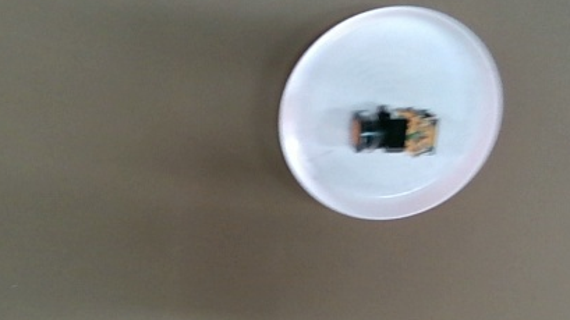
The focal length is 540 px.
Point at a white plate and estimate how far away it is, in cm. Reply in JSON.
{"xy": [395, 57], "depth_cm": 44.2}
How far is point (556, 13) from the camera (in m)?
0.439
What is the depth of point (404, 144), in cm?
44.6
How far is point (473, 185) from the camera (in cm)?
50.3
